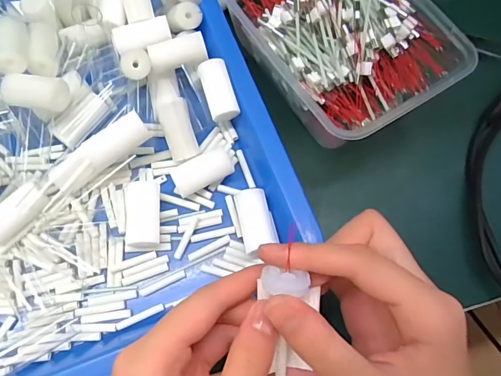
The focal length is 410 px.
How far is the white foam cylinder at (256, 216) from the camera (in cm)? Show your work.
Endpoints: (241, 190), (257, 249)
Actual size ≈ 4.0 cm
Size in pixels = √((257 − 241)² + (249 − 190)²) = 61 px
Distance from the camera = focal length × actual size ÷ size in pixels = 410 × 4.0 ÷ 61 = 26.9 cm
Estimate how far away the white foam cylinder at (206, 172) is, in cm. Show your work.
Endpoints: (174, 184), (232, 158)
Actual size ≈ 4.4 cm
Size in pixels = √((232 − 174)² + (184 − 158)²) = 64 px
Distance from the camera = focal length × actual size ÷ size in pixels = 410 × 4.4 ÷ 64 = 28.2 cm
